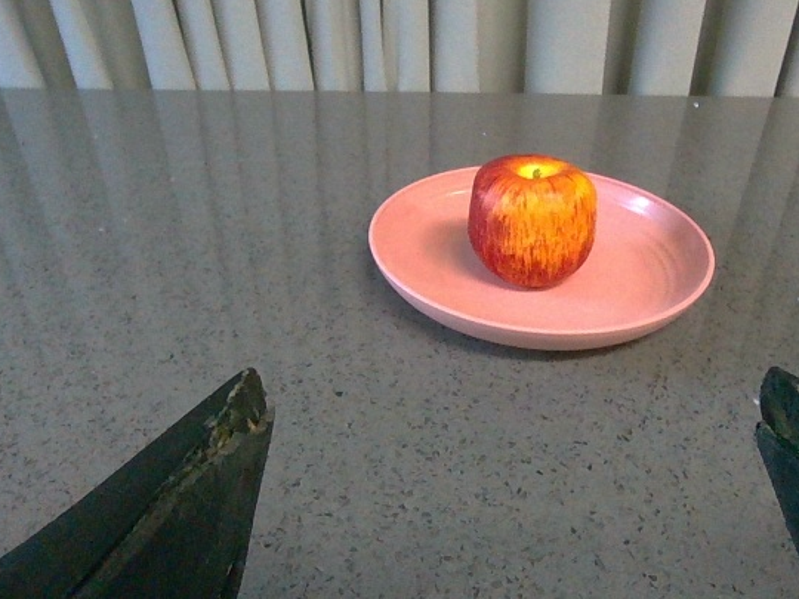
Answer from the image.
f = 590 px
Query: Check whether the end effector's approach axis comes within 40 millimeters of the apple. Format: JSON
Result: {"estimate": false}
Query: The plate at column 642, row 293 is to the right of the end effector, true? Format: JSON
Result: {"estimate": true}
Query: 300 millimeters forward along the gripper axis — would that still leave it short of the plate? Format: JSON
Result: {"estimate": false}
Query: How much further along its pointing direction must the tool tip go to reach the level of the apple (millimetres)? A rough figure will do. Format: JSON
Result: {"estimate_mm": 187}
